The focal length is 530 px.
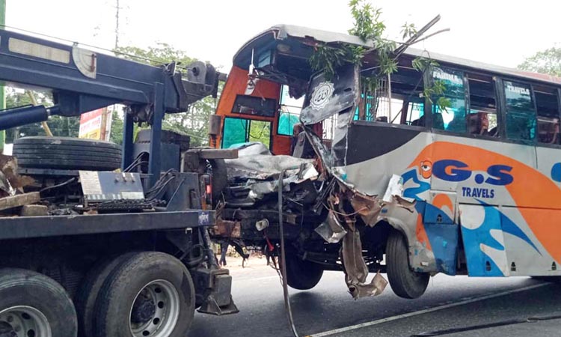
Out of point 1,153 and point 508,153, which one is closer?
point 1,153

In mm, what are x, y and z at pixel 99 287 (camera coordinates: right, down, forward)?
(-1363, 891, 4016)

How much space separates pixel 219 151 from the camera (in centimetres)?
523

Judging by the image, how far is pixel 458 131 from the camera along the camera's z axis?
21.4 feet

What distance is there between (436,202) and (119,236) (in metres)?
3.71

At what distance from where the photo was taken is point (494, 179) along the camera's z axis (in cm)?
667

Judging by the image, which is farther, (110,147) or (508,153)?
(508,153)

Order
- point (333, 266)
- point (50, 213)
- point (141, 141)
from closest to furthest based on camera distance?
1. point (50, 213)
2. point (141, 141)
3. point (333, 266)

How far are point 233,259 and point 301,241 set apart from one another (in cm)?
751

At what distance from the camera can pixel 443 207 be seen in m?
6.33

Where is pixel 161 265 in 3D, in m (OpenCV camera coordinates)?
(-0.95, 0.77, 4.27)

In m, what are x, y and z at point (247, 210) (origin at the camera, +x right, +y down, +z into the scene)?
(-0.35, 0.44, 5.67)

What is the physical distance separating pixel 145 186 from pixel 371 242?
2.91m

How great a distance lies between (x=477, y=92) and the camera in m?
6.80

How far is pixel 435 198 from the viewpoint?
20.6 feet

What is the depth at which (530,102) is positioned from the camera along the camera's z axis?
7207 mm

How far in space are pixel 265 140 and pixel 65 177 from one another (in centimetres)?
372

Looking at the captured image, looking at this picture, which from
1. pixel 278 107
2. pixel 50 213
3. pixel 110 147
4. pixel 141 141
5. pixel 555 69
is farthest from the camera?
pixel 555 69

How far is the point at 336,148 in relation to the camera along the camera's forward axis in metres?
5.82

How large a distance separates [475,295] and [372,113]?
3770mm

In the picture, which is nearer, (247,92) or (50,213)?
(50,213)

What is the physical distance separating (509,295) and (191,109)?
1429 centimetres

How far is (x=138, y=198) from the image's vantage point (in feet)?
14.4
